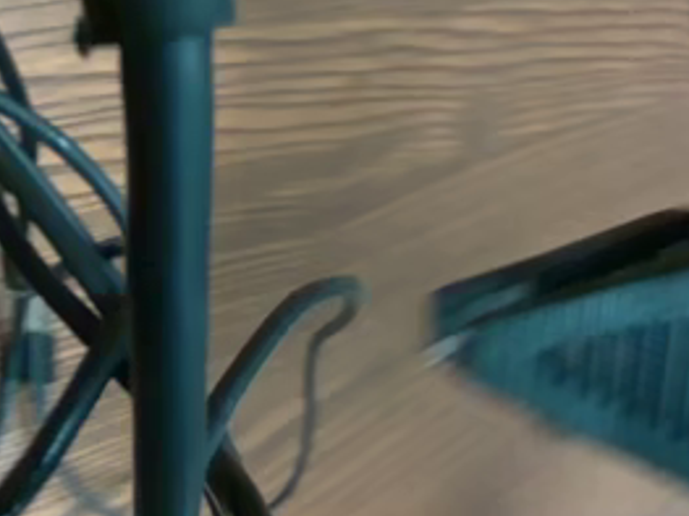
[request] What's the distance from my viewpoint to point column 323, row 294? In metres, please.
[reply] 0.397 metres.
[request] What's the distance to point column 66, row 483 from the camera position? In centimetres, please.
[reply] 30.0 centimetres.
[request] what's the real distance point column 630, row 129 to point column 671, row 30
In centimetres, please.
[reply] 8.4 centimetres.
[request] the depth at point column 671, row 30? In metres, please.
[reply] 0.635 metres.
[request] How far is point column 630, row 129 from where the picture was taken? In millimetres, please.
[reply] 603 millimetres.
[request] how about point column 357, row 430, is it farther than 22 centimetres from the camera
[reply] Yes.
